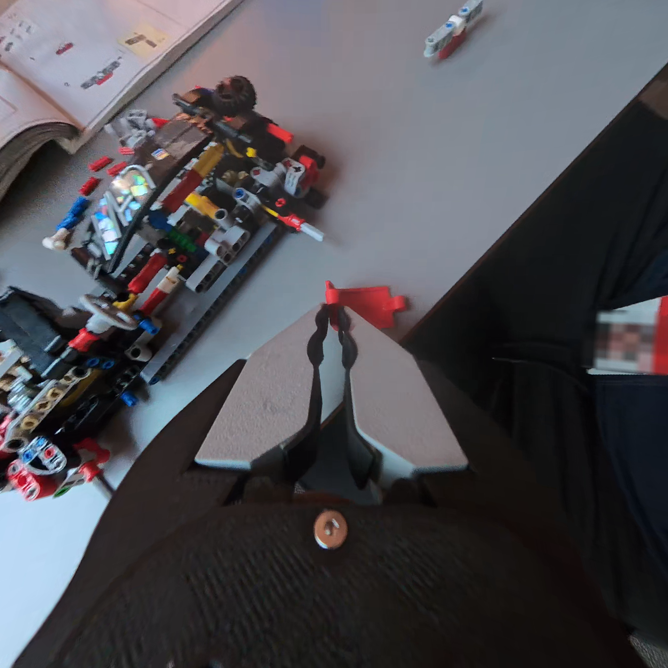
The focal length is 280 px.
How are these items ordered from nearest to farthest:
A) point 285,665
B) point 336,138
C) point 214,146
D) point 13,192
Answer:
point 285,665 < point 214,146 < point 336,138 < point 13,192

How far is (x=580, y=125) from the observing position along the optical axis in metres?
0.173

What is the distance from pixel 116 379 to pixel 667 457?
33.4cm

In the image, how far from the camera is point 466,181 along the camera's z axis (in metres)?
0.173

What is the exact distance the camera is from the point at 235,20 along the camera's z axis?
0.233 m

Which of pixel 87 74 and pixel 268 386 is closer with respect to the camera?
pixel 268 386

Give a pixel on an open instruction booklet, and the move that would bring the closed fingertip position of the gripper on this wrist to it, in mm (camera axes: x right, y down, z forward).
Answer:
(90, 54), offset (-204, -219, 82)

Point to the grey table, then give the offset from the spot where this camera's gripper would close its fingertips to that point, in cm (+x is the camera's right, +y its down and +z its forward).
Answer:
[433,162], offset (6.4, -9.5, 2.7)

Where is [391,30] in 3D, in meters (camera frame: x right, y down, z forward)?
(0.043, -0.228, 0.210)

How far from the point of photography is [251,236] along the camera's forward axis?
0.550ft

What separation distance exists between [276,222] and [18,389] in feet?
0.510

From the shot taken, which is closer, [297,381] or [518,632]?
[518,632]

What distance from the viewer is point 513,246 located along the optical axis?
0.292 metres

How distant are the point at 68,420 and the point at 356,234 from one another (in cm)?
18.7

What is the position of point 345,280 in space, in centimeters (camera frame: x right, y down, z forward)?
(0.7, -3.2, 16.7)

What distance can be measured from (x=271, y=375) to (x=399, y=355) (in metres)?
0.044

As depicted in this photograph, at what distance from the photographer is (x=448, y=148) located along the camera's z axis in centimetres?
18.0

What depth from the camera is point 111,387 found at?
15.6 centimetres

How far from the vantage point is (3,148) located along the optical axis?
189 millimetres

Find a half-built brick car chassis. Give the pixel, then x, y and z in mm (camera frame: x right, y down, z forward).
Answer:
(202, 202), at (-74, -74, 157)
